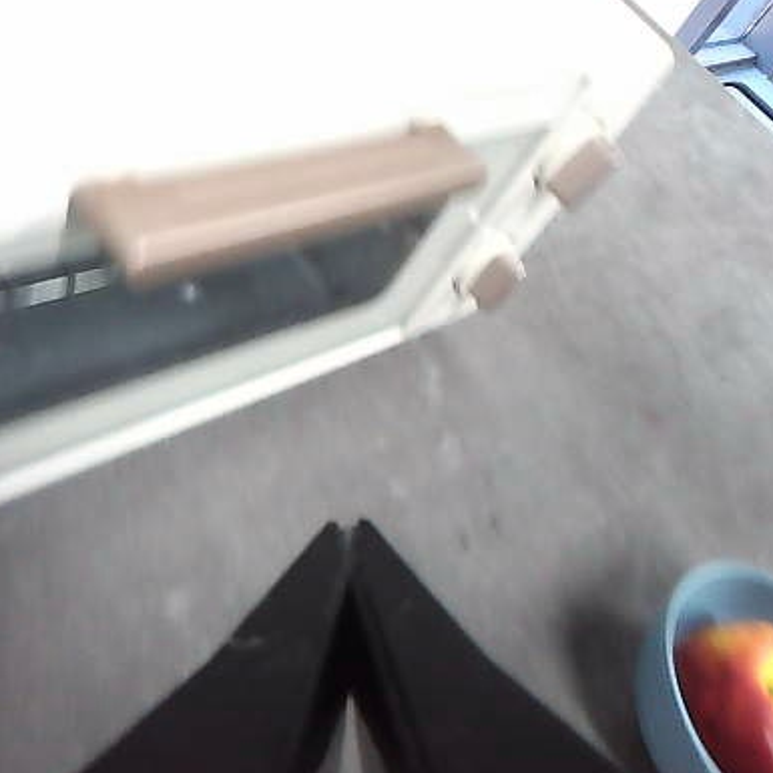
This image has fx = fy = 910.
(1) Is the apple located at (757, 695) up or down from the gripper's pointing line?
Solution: To aim directly at the apple located at (757, 695), the end effector must shift, in its own frame, down.
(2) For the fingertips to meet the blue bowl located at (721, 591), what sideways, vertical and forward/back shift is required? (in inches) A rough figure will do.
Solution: The move is 7 in to the right, 8 in down and 10 in forward.
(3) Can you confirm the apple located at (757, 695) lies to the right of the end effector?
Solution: yes
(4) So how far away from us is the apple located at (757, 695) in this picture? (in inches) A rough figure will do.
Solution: The depth is 15 in.
